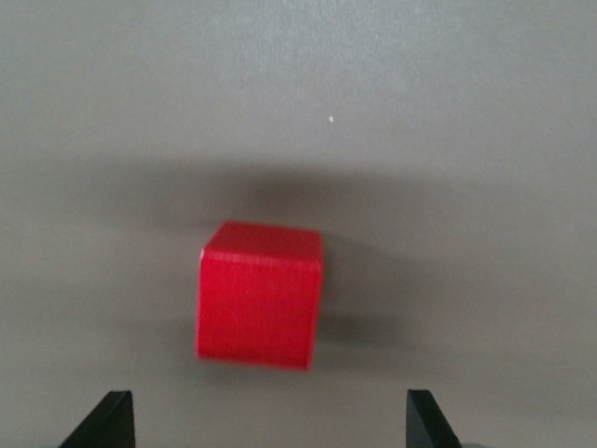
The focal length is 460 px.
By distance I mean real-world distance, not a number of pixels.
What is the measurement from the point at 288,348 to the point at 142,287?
0.300 ft

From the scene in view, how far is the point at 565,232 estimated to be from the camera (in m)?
0.225

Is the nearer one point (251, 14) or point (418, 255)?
point (251, 14)

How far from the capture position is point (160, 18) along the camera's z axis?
20.5 centimetres

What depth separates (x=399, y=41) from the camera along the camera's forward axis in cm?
20.5

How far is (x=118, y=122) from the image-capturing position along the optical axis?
8.56 inches

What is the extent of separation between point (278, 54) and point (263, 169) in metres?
0.052

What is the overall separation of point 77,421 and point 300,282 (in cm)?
17.3

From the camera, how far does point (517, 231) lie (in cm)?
22.6

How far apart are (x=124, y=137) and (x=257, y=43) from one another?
0.251 ft

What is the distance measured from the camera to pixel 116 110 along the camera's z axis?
21.6 cm

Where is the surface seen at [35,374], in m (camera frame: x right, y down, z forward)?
(-0.146, 0.083, 0.254)

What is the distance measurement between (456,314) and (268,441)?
5.01 inches

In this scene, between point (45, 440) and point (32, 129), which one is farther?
point (45, 440)

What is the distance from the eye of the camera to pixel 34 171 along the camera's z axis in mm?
225

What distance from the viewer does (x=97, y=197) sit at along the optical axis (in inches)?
8.94

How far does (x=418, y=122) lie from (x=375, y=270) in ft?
0.245

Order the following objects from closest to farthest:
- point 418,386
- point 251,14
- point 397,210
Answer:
point 251,14
point 397,210
point 418,386

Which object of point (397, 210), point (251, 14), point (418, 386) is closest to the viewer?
point (251, 14)

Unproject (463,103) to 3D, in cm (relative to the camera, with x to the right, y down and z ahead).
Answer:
(7.6, -5.5, 21.1)

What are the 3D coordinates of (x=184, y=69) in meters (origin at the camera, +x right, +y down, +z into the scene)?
(-0.052, -0.070, 0.211)

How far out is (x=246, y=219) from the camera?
0.749ft

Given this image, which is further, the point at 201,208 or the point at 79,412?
the point at 79,412
